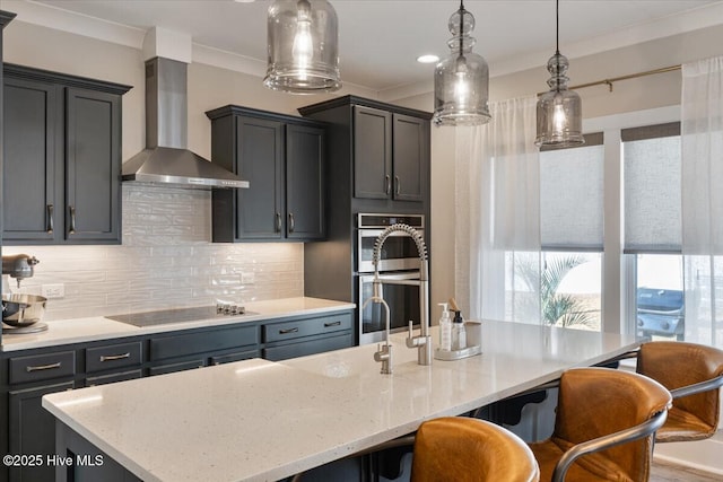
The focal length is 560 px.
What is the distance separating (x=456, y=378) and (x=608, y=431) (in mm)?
529

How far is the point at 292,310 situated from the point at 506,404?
2.01m

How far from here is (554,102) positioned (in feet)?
8.36

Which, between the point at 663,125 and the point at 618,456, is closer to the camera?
the point at 618,456

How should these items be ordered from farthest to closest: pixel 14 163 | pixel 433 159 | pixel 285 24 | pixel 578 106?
pixel 433 159, pixel 14 163, pixel 578 106, pixel 285 24

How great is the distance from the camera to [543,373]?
208cm

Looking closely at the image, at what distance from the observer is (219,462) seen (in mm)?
1248

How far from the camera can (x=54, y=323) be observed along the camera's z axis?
3414 mm

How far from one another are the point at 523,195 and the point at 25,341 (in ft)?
11.1

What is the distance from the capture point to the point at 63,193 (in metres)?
3.27

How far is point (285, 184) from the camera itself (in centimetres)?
433

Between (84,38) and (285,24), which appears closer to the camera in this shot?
(285,24)

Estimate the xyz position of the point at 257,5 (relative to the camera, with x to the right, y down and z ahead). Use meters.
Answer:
(-0.64, -1.44, 3.41)

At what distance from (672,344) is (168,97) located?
3.39 m

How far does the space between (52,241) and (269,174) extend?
1567 mm

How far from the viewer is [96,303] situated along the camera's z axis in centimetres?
366

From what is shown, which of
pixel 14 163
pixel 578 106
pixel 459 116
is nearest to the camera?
pixel 459 116

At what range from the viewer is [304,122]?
441cm

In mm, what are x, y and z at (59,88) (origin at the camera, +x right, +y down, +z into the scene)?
(-1747, -882, 3229)

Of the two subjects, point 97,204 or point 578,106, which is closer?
point 578,106

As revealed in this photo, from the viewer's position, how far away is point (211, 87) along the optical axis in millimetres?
4270

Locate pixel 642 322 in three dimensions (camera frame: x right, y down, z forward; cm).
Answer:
(196, 57, 390)

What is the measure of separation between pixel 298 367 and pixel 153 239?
2.17 m
